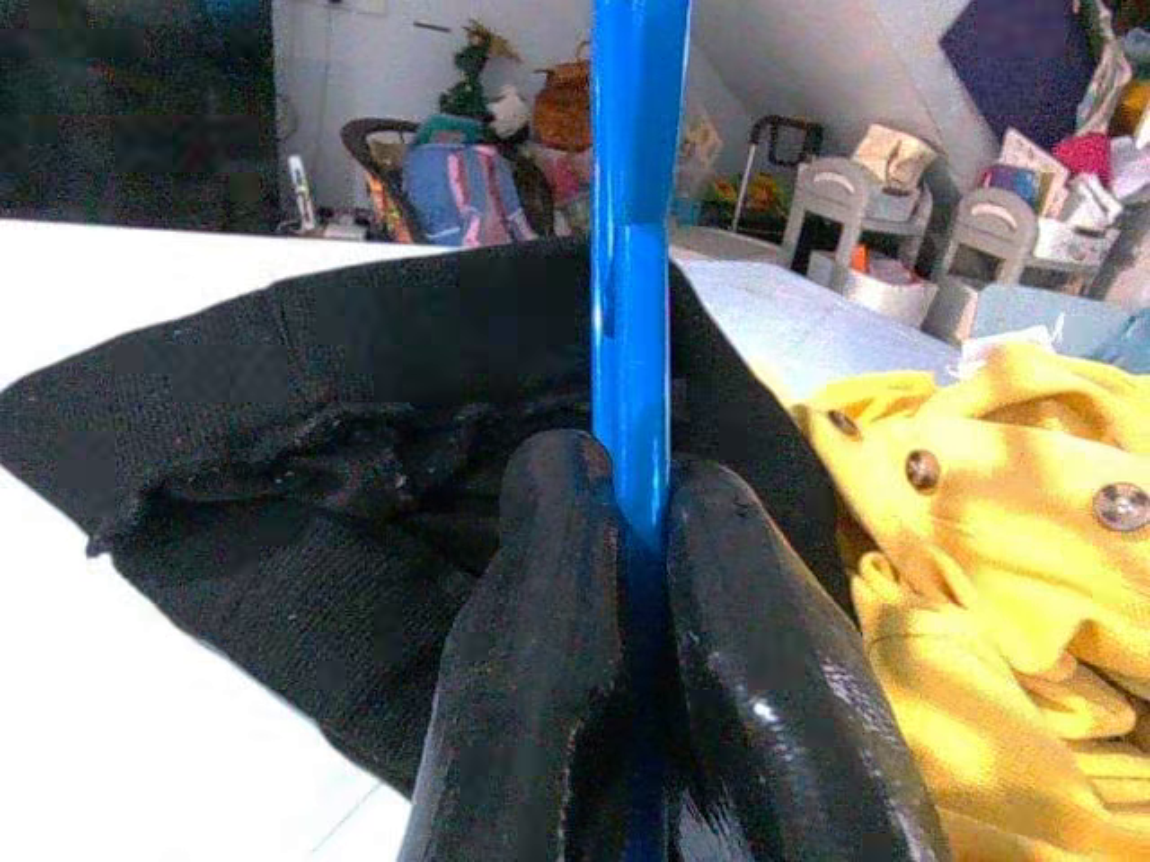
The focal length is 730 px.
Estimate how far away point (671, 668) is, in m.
0.076
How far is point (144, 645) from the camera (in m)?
0.209
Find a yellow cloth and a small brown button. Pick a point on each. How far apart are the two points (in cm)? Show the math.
Yellow cloth: pixel (1003, 606), depth ≈ 16.8 cm
Small brown button: pixel (1120, 503), depth ≈ 16.8 cm
Gap in the image plane ≈ 3.6 cm
Depth gap = 16.8 − 16.8 = 0.0 cm
Distance = √(gap in the image plane² + depth gap²) = √(3.6² + 0.0²) = 3.6 cm
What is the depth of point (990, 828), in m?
0.124
